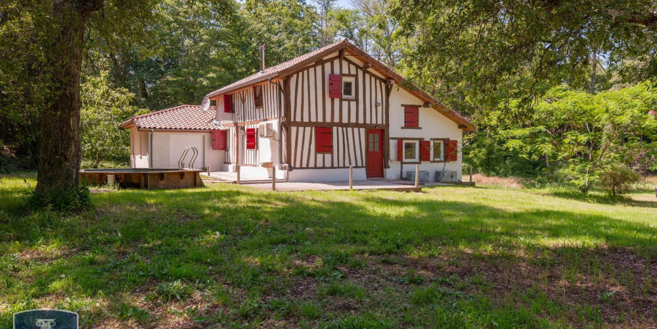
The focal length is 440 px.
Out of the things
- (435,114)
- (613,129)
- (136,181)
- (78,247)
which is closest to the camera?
(78,247)

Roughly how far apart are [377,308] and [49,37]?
19.3 feet

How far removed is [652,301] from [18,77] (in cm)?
806

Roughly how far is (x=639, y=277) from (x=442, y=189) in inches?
407

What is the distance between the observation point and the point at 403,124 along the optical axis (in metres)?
18.6

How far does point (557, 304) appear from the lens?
4047 millimetres

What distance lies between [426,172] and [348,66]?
18.1 feet

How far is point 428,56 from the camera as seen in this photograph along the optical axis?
750 cm

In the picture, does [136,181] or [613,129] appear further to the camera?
[613,129]

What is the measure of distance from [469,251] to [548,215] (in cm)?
433

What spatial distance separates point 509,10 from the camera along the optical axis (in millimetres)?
7070

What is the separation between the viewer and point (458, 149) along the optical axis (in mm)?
19781

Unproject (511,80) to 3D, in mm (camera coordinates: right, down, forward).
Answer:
(3399, -1556, 8242)

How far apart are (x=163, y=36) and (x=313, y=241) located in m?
28.7

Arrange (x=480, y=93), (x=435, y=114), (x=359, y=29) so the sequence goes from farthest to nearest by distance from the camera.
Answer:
(x=359, y=29) > (x=435, y=114) > (x=480, y=93)

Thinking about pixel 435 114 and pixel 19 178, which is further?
pixel 435 114

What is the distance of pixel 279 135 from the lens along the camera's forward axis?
16266 millimetres

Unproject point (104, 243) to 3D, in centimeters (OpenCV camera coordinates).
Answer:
(-303, 107, 599)

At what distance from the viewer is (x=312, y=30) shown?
31734mm

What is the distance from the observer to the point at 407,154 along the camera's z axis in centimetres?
1889

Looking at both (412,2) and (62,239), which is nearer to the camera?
(62,239)

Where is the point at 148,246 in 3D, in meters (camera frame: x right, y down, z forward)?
(-2.39, 1.08, 5.88)

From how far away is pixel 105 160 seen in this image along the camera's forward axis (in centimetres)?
2423
